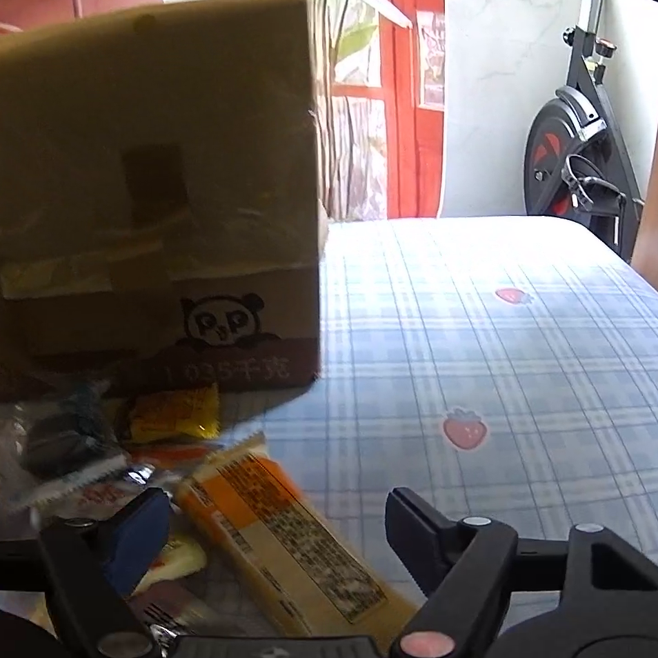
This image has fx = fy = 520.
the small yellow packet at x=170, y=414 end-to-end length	5.0 centimeters
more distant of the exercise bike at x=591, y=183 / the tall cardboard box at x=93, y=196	the exercise bike
